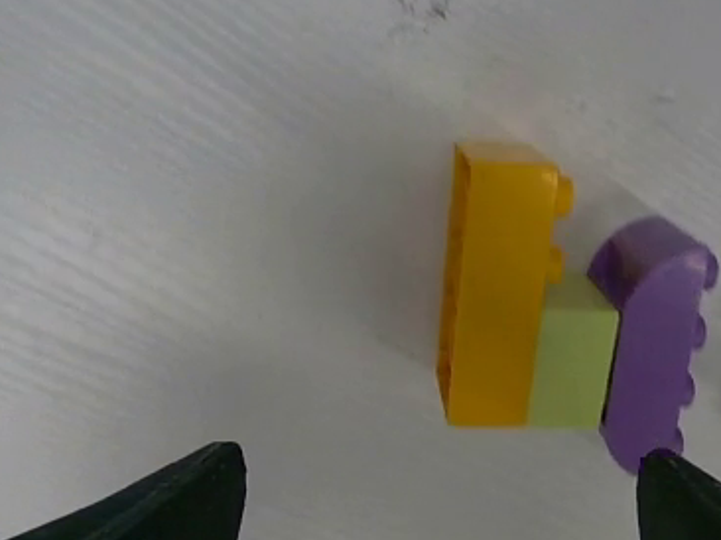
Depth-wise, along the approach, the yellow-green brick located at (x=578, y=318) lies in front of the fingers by 4.2 cm.
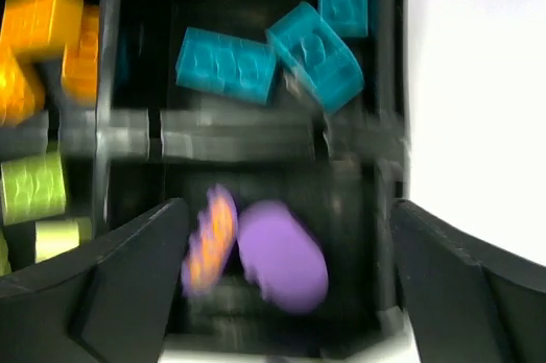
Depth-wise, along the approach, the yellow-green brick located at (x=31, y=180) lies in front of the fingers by 9.2 cm.
